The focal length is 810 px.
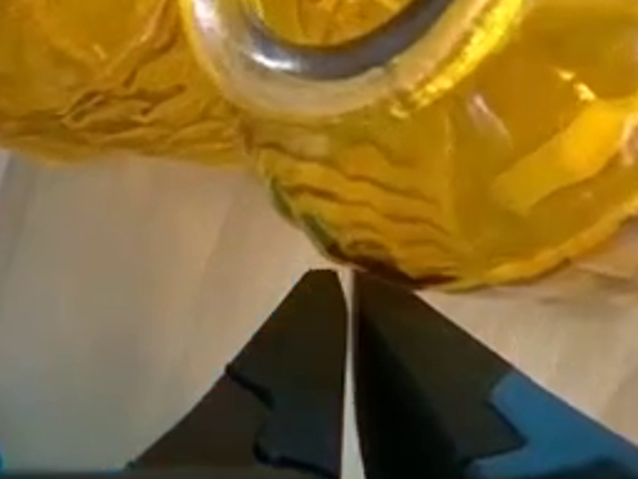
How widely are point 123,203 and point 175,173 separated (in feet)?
0.07

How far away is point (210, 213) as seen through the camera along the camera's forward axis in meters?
0.20

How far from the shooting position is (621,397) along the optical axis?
14.7 centimetres

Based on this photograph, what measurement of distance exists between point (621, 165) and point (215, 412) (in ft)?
0.16

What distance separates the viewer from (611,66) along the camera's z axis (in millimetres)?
83

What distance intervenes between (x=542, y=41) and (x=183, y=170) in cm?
13.7

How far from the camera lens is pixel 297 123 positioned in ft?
0.29

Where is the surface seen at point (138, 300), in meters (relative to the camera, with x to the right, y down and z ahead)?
(-0.047, 0.015, 0.209)

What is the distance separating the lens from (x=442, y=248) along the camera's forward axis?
9.4 cm

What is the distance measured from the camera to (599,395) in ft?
0.49

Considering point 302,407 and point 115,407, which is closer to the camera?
point 302,407

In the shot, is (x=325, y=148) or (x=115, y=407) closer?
(x=325, y=148)

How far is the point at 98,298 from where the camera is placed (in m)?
0.22

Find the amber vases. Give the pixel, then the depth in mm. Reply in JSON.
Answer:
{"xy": [452, 38], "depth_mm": 81}

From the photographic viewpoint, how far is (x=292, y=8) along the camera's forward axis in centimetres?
9.0

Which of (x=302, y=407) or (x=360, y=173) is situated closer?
(x=302, y=407)

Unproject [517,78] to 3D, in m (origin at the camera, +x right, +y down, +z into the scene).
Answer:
(0.020, -0.017, 0.083)

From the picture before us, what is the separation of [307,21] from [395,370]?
0.04 metres
